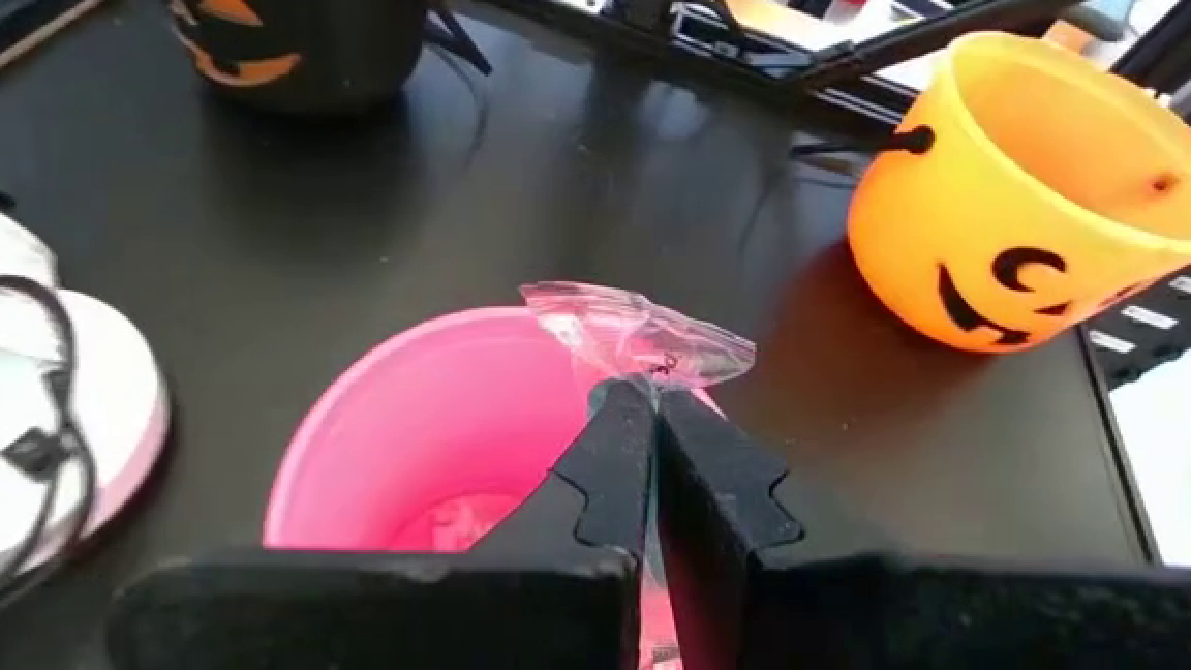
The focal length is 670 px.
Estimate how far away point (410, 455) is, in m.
0.247
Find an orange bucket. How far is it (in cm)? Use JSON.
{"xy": [1020, 224], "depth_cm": 32.9}
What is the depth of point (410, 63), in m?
0.424
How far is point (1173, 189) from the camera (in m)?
0.386
